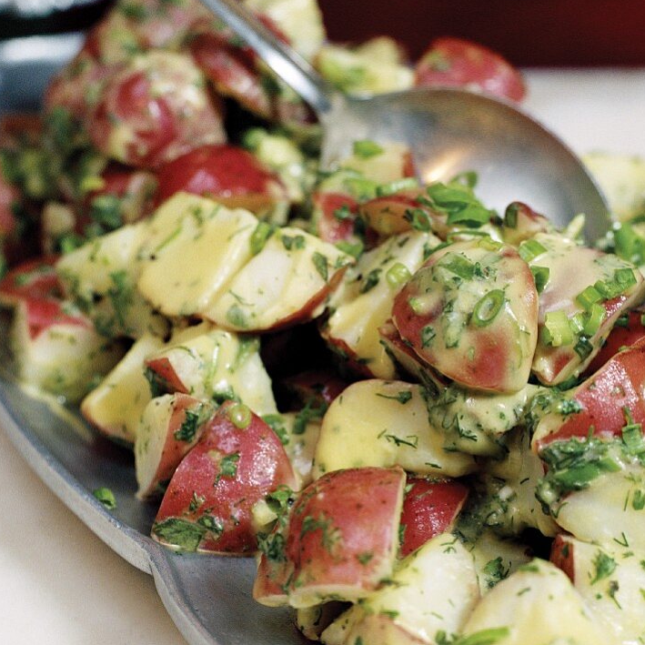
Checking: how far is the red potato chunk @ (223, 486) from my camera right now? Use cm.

42.4 cm

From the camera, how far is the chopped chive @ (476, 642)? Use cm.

37.4 cm

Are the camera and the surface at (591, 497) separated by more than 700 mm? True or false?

false

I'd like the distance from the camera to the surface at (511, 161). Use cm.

53.6 cm

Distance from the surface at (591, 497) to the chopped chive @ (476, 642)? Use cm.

4.7 cm

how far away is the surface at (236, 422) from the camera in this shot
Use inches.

16.9 in

